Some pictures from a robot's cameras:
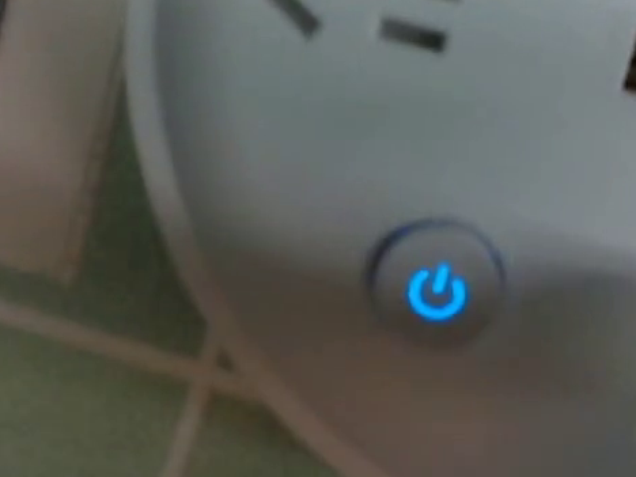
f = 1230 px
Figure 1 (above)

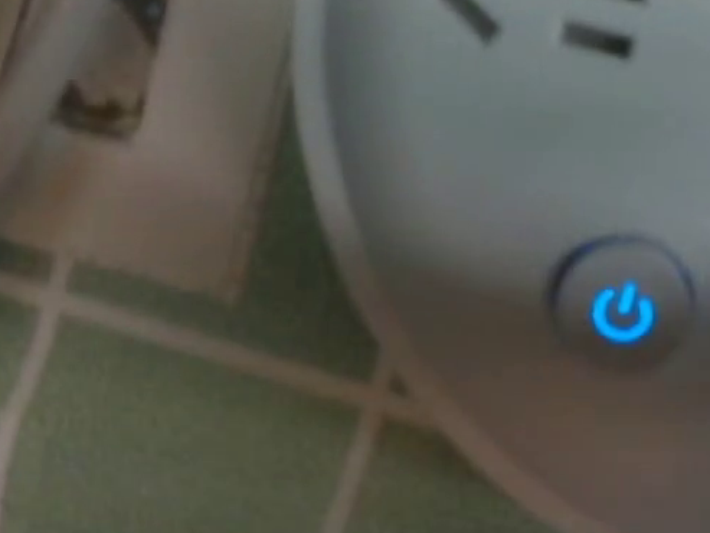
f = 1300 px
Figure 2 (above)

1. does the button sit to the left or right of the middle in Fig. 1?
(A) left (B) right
B
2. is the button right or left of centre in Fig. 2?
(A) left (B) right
B
